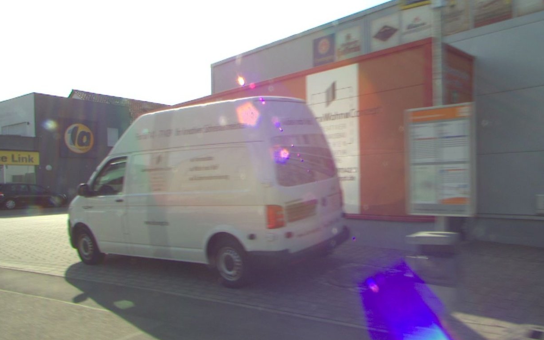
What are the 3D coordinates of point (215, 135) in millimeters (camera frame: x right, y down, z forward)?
(-741, -435, 6016)

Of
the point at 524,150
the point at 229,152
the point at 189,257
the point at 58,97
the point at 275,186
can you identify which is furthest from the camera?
the point at 58,97

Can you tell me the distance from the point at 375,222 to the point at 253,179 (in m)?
2.69

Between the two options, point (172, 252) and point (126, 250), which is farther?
point (126, 250)

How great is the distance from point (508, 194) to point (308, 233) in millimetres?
3734

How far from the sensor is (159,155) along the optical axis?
6.70m

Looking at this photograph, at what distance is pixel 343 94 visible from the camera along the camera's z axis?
790 cm

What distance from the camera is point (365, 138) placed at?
752cm

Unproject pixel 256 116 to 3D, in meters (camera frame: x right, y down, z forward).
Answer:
(-0.18, -0.65, 5.65)

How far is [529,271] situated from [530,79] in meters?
3.24

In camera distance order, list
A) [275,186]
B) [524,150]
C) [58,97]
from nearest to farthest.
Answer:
1. [275,186]
2. [524,150]
3. [58,97]

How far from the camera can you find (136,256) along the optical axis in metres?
8.15

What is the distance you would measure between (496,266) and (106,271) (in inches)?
229

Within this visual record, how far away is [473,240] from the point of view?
7.22 meters

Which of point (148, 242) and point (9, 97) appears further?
point (9, 97)

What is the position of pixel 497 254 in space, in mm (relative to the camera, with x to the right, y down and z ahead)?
(3275, 1177, 6025)

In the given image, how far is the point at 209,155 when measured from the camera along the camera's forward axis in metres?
6.07

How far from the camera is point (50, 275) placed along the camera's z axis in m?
7.01

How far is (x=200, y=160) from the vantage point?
6174mm

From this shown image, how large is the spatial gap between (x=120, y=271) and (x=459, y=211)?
18.3 ft

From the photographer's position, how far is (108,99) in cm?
4096

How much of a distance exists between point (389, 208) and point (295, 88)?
10.4 feet

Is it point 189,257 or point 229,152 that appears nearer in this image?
point 229,152
